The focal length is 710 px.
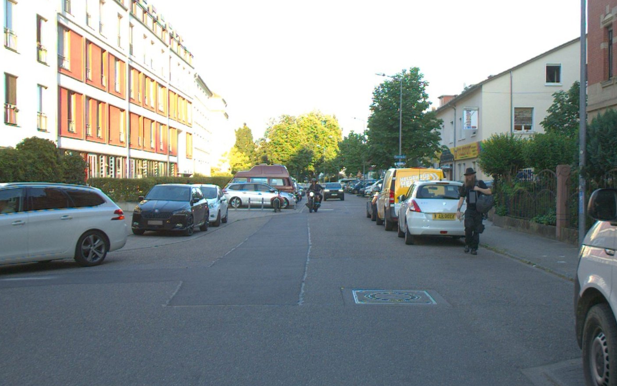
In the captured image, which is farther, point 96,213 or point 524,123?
point 524,123

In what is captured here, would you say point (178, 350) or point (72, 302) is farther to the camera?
point (72, 302)

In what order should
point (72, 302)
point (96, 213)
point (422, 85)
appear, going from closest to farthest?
point (72, 302) < point (96, 213) < point (422, 85)

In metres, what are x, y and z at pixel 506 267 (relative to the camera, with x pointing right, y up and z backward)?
(3.41, -1.22, -12.02)

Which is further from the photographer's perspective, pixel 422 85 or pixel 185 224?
pixel 422 85

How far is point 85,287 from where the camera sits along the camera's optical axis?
996 cm

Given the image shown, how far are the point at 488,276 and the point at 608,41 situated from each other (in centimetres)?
2172

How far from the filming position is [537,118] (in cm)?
4854

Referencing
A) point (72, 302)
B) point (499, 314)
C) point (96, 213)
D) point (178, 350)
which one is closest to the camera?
point (178, 350)

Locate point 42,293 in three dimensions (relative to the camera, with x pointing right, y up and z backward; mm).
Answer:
(-3503, -1256, -9494)

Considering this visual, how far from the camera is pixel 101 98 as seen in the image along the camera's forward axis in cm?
4953

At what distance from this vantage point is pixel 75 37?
44.6 metres

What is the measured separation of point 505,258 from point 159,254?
276 inches

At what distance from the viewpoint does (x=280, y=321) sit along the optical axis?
24.0 feet

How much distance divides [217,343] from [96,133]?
146 ft

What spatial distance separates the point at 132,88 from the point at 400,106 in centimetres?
2221

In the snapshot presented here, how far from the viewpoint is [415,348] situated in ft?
21.1

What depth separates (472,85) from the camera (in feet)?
184

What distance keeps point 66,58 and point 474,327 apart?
40.6 metres

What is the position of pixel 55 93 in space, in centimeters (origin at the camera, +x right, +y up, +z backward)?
(-1436, 541, -4084)

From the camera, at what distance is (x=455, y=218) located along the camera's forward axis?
16062 millimetres

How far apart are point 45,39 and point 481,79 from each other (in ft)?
92.3

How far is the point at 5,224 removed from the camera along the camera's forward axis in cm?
1166
